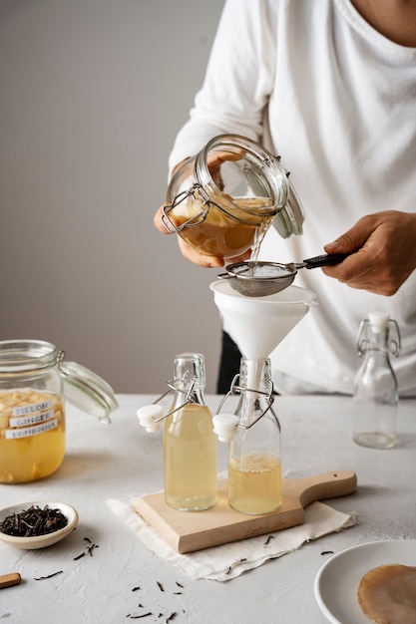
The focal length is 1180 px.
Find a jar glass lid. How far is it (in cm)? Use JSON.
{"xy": [88, 391], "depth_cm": 159.5}
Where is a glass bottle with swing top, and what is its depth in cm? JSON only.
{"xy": [253, 442], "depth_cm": 139.3}
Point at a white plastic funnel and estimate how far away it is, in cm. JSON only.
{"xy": [260, 316], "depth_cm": 133.6}
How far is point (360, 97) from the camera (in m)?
1.727
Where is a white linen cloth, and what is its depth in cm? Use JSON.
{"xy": [236, 550], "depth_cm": 132.2}
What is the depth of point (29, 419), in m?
1.452
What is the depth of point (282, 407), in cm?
175.3
